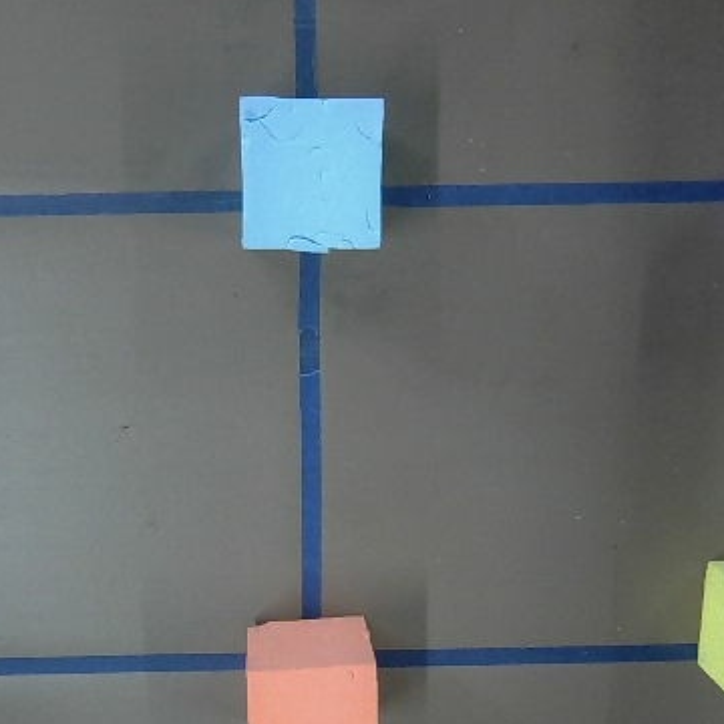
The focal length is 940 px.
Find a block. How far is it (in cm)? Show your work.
Position in the image: (312, 151)
Edges: (309, 250), (311, 99)
Span in the image = sqrt((311 - 309)^2 + (250 - 99)^2) = 151 px
True span: about 6.0 cm
Distance from the camera = focal length * true span / span in the image = 940 * 6.0 / 151 = 37.4 cm
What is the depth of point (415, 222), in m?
0.449
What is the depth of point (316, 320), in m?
0.459
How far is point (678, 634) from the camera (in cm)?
49.7
